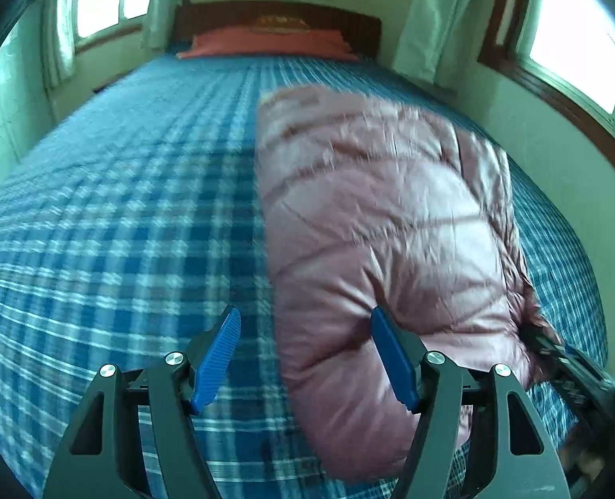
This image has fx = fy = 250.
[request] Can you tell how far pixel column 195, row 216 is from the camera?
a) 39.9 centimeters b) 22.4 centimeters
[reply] b) 22.4 centimeters
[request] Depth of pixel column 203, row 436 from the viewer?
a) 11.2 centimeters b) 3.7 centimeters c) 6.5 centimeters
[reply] a) 11.2 centimeters
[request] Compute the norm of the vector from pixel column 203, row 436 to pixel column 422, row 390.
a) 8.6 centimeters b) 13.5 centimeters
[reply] b) 13.5 centimeters
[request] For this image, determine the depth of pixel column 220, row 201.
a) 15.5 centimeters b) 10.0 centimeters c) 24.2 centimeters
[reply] c) 24.2 centimeters
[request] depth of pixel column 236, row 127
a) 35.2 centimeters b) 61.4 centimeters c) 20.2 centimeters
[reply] a) 35.2 centimeters
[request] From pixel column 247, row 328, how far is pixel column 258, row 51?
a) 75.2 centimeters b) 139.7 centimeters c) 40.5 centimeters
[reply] b) 139.7 centimeters
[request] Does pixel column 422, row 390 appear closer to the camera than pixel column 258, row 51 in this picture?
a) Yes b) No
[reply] a) Yes
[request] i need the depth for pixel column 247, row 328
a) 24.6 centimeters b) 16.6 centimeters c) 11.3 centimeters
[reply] b) 16.6 centimeters
